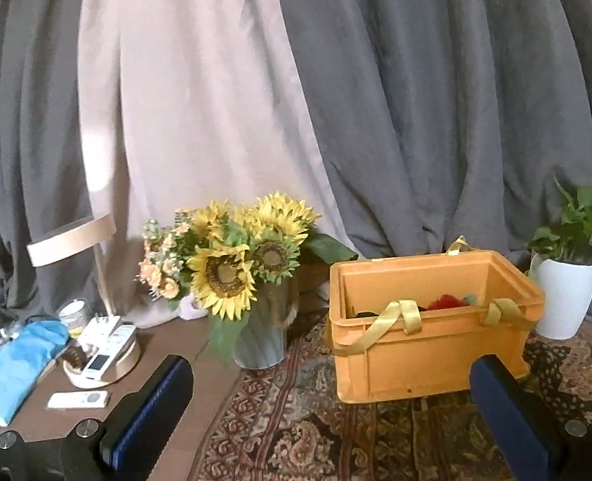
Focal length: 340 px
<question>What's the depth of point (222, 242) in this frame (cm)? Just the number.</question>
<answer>42.1</answer>
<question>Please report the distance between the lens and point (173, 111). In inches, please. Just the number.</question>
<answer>22.1</answer>
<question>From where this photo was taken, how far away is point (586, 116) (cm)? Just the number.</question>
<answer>39.9</answer>
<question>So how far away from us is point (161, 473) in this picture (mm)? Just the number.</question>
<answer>338</answer>
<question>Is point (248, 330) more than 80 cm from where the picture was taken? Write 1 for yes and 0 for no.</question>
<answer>0</answer>
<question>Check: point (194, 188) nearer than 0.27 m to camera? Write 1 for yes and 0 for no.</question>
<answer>0</answer>
